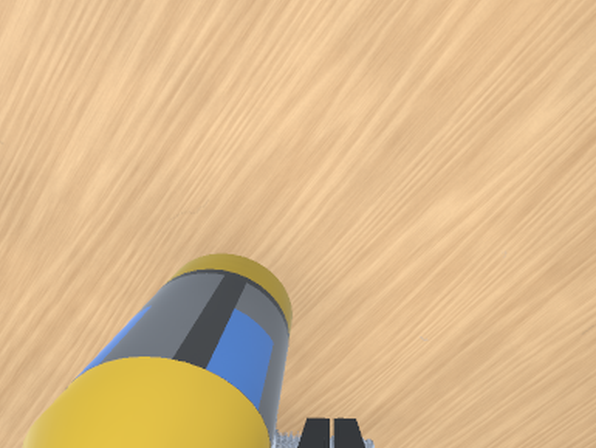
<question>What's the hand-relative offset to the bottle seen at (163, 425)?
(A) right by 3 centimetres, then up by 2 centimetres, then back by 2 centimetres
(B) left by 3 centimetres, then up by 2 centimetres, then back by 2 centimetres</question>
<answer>B</answer>
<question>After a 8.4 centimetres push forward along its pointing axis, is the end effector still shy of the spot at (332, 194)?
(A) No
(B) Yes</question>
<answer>A</answer>
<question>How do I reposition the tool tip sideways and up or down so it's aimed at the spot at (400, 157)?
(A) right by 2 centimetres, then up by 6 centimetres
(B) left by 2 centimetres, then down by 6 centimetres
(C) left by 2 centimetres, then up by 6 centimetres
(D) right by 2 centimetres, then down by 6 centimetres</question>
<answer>A</answer>
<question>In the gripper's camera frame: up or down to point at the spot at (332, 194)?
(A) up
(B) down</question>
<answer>A</answer>
